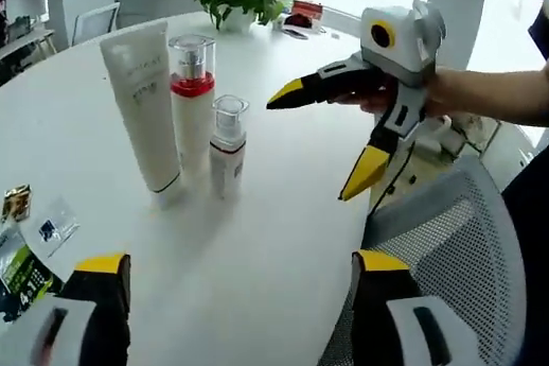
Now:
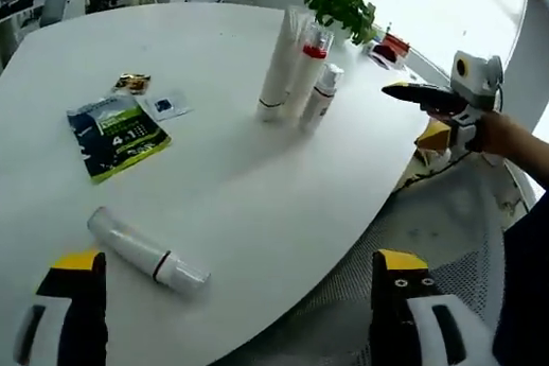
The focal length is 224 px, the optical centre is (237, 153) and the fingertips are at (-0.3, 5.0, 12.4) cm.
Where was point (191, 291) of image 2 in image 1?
out of view
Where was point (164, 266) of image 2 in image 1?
out of view
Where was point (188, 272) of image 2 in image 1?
out of view
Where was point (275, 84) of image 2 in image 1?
[151, 162]
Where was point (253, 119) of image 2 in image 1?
[152, 209]
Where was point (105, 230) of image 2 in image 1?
out of view
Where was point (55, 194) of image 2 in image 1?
out of view
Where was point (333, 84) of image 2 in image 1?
[238, 127]
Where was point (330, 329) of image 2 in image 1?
out of view
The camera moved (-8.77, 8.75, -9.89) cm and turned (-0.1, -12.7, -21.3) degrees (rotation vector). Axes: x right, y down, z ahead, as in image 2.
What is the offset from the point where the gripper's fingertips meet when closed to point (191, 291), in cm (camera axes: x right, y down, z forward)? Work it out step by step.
In image 1: out of view, so can't triangulate
Depth by eye ≈ 16.2 cm
Right of the camera ≈ -4.0 cm
Down from the camera ≈ 11.7 cm
Offset = (right, down, depth) - fingertips = (-4.0, 11.7, 16.2) - (-0.3, 5.0, 12.4) = (-3.7, 6.7, 3.8) cm
Would the fingertips close on that exact spot? no
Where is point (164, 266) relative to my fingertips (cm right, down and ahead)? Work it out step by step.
In image 1: out of view, so can't triangulate
Depth by eye ≈ 16.2 cm
Right of the camera ≈ -6.1 cm
Down from the camera ≈ 9.4 cm
Offset = (right, down, depth) - fingertips = (-6.1, 9.4, 16.2) - (-0.3, 5.0, 12.4) = (-5.8, 4.4, 3.8) cm
Would the fingertips close on that exact spot? no
